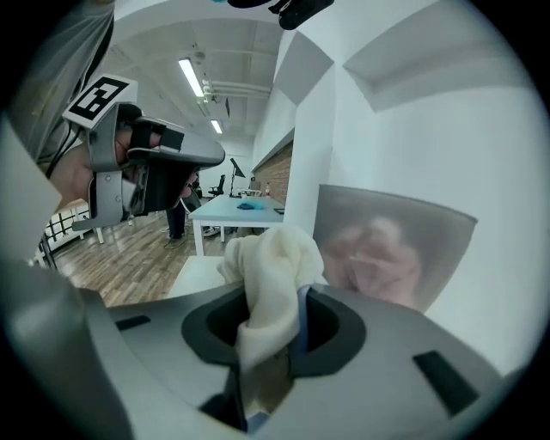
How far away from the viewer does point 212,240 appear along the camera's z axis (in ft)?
6.735

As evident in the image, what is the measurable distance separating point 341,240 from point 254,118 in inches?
177.87

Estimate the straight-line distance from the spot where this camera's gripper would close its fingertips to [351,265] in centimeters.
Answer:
20.2

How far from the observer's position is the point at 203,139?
4.59 inches

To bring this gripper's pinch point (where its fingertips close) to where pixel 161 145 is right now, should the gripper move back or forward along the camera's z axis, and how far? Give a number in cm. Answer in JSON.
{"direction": "back", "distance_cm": 2.2}

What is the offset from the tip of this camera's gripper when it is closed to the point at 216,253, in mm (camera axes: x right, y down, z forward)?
(-796, 450, 1586)

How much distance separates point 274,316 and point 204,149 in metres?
0.169

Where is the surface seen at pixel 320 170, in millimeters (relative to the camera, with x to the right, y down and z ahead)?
(165, -165, 421)

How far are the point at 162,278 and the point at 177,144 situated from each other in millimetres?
1599

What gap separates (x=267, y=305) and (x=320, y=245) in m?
0.280

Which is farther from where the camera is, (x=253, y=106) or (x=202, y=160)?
(x=253, y=106)

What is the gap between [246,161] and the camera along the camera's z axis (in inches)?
213.04

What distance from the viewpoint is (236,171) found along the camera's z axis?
1.596 meters

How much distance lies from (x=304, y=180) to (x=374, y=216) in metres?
0.405

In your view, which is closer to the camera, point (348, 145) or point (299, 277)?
point (299, 277)

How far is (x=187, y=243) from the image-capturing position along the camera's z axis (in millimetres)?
1836

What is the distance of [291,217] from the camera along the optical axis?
68.8 cm

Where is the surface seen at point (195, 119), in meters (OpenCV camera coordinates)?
(-2.857, -3.602, 3.644)

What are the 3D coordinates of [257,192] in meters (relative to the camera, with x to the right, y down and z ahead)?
(-0.387, -0.604, 3.057)

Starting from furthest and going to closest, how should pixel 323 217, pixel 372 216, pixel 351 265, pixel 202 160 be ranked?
pixel 323 217
pixel 351 265
pixel 372 216
pixel 202 160

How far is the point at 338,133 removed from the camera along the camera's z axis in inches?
13.51

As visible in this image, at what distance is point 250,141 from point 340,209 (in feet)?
19.340

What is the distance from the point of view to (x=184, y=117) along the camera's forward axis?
10.683ft

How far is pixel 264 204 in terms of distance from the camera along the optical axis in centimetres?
134.5

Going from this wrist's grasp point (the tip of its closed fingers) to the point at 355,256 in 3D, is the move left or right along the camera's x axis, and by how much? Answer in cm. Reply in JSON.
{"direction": "right", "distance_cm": 16.2}

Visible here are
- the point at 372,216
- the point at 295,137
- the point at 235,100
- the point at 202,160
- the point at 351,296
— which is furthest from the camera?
the point at 235,100

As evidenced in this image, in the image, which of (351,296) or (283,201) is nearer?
(351,296)
